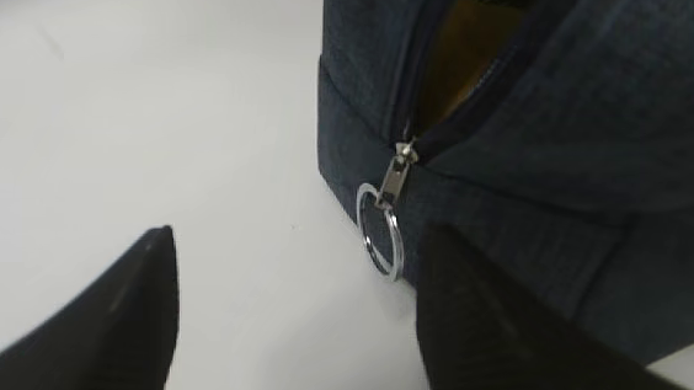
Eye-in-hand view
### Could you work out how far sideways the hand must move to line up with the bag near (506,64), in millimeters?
37 right

